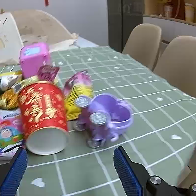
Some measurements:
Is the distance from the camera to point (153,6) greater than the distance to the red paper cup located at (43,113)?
Yes.
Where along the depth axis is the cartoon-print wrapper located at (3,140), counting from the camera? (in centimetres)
About 16.7 centimetres.
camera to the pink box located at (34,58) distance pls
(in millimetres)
About 323 millimetres.
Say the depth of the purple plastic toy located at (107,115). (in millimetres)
About 174 millimetres.
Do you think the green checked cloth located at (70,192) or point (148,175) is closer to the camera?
Point (148,175).
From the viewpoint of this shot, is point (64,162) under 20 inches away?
Yes.
